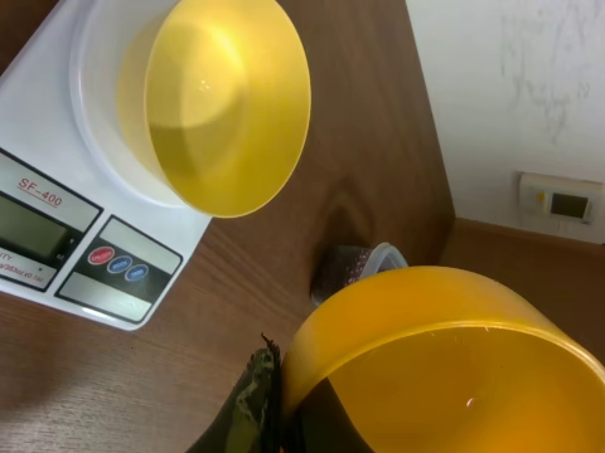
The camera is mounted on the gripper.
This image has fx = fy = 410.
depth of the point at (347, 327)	8 centimeters.
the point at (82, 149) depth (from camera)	21 centimeters.
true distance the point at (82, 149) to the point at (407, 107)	50 centimeters.
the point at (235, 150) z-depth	27 centimeters.
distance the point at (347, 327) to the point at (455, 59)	59 centimeters.
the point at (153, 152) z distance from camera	18 centimeters.
